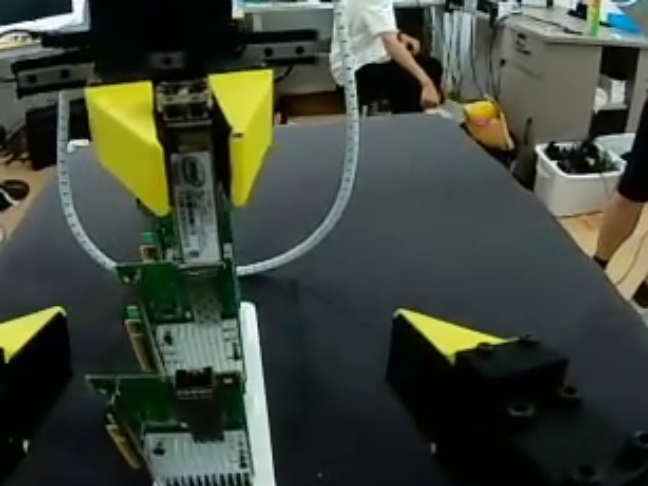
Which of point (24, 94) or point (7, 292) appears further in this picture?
point (7, 292)

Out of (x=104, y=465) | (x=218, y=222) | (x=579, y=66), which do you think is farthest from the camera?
(x=579, y=66)

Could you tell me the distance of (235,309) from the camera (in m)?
0.249

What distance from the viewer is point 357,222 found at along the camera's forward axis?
1.700 feet

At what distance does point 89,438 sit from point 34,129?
2527 millimetres

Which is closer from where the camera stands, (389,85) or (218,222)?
(218,222)

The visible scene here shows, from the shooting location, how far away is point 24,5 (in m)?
2.006

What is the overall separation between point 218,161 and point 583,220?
2094 mm

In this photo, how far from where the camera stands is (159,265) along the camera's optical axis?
0.221 meters

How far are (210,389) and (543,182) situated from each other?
1994 millimetres

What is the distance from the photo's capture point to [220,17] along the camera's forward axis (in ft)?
0.569

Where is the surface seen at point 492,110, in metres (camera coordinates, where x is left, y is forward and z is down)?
(-0.740, 1.747, -0.518)

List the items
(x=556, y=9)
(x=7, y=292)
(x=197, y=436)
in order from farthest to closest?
(x=556, y=9) > (x=7, y=292) > (x=197, y=436)

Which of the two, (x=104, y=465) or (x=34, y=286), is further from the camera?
(x=34, y=286)

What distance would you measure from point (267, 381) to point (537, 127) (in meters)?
1.920

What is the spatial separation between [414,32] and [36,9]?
2.439 m

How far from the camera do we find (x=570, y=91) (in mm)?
1769

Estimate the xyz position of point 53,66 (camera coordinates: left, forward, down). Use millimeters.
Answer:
(113, 151, -72)

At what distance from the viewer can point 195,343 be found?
25.7cm

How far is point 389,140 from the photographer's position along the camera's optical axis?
701mm

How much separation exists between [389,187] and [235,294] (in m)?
0.378

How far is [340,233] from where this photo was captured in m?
0.504

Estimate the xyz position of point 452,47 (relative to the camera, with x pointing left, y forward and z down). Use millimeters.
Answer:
(-811, 2388, -1101)
